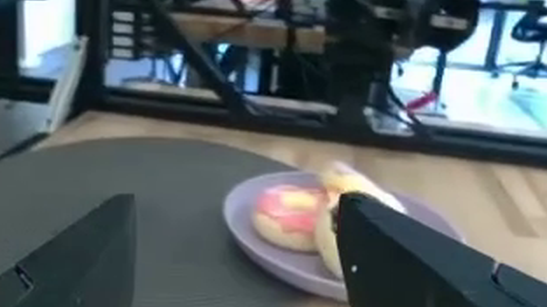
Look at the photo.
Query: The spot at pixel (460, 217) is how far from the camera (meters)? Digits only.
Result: 0.60
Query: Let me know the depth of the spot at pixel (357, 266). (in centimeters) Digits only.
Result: 10
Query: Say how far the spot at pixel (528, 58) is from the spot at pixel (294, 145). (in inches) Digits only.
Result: 165
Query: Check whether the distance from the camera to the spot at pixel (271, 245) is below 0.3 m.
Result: no
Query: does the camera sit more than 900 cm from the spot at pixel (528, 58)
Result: no
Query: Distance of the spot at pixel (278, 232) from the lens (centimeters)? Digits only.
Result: 46
